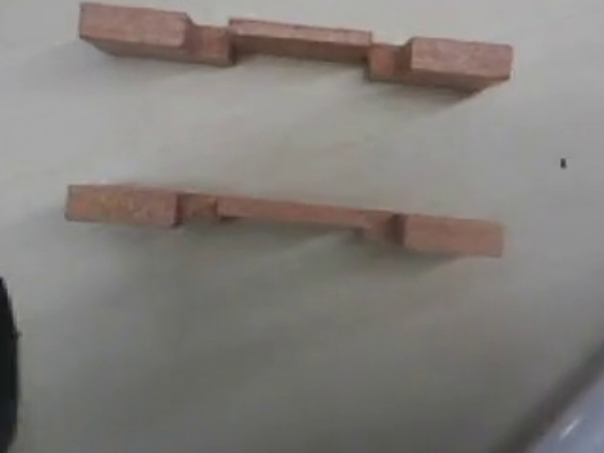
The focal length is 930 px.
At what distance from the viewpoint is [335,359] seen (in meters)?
0.179

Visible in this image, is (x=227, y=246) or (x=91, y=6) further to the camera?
(x=227, y=246)

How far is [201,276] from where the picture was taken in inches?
7.07

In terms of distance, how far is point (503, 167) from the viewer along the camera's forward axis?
7.03 inches

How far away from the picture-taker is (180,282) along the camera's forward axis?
180 millimetres

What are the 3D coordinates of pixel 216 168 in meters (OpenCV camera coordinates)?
(-0.016, -0.011, 0.180)

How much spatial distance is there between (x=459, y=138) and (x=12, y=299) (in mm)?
90

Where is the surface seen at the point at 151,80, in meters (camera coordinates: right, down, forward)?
(-0.029, -0.028, 0.180)

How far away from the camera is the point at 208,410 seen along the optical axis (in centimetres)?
18.0

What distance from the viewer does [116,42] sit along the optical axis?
16.2 centimetres

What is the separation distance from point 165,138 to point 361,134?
0.038 meters

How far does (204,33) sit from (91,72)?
0.085 feet

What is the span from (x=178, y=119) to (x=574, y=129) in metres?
0.077

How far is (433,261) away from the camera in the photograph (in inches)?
7.04

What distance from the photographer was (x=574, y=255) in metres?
0.178

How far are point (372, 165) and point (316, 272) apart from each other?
23 mm

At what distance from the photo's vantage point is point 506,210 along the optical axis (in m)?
0.179

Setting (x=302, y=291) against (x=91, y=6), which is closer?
(x=91, y=6)

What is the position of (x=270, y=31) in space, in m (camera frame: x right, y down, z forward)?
(-0.005, -0.034, 0.159)

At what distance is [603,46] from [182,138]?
0.278 ft
